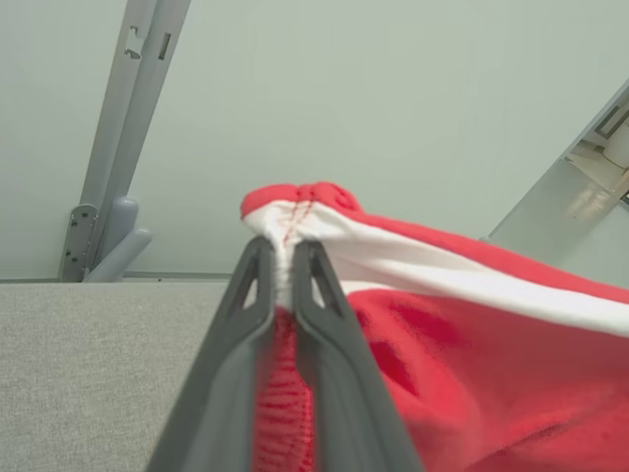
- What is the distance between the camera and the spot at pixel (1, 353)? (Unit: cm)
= 29.4
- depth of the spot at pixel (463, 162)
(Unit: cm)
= 99.0
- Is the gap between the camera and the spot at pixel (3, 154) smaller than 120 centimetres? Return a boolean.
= True
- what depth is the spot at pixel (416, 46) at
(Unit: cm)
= 72.3
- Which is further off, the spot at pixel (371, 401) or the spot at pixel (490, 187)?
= spot at pixel (490, 187)
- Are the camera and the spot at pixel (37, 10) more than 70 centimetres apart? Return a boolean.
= False
